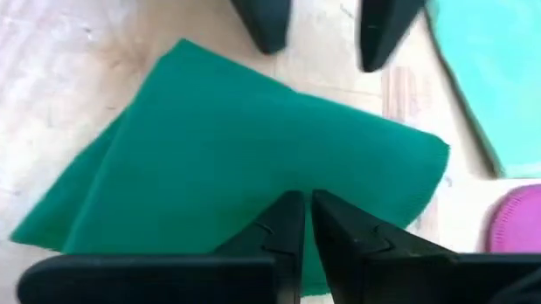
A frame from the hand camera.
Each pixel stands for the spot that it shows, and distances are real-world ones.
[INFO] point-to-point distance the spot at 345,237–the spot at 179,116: 9.5 cm
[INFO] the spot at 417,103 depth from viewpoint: 14.3 cm
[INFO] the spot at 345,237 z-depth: 6.4 cm
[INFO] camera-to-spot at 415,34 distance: 15.3 cm
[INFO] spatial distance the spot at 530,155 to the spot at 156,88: 18.6 cm
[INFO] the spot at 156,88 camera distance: 12.9 cm
